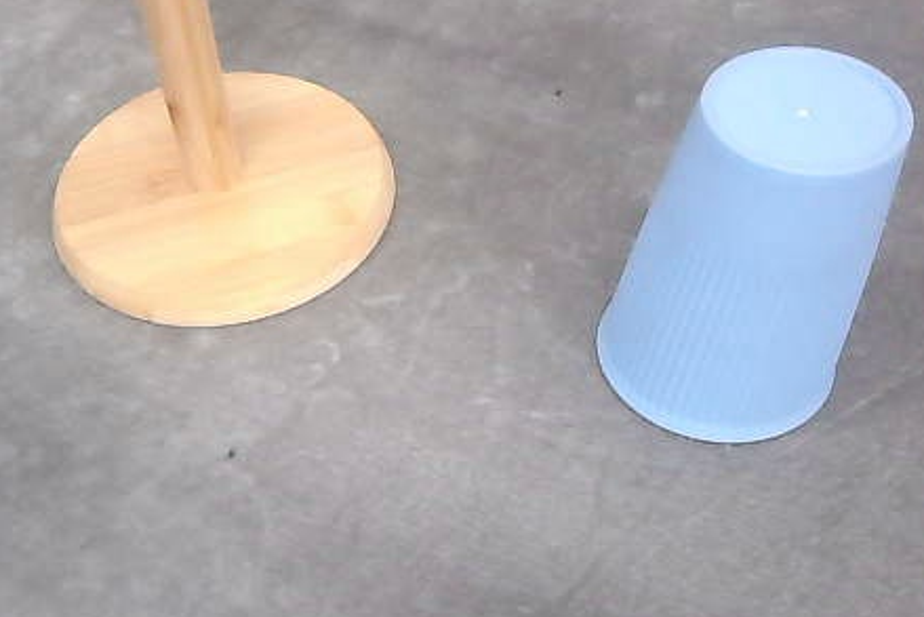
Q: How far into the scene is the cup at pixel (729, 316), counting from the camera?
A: Close to 29.5 centimetres.
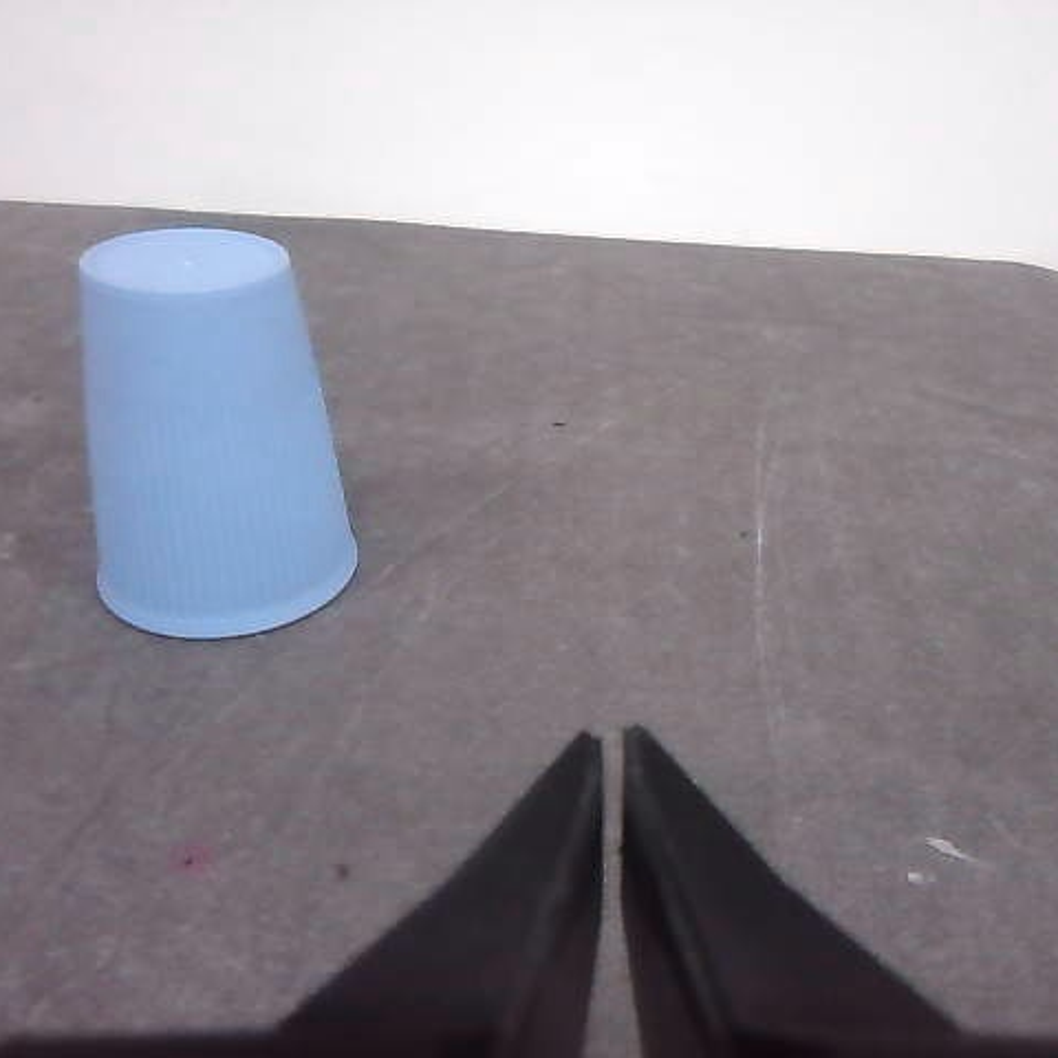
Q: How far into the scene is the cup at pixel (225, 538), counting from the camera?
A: Close to 30.1 centimetres.
